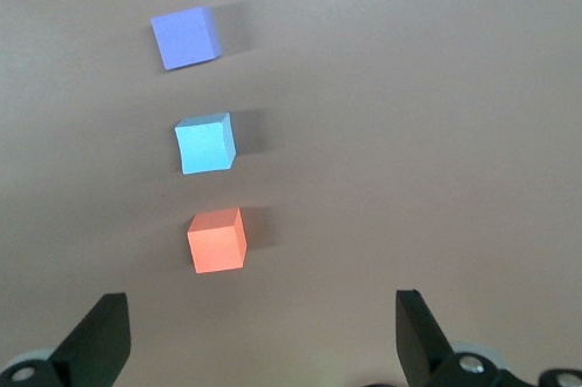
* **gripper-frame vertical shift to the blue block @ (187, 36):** up by 13cm
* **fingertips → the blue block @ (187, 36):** 40cm
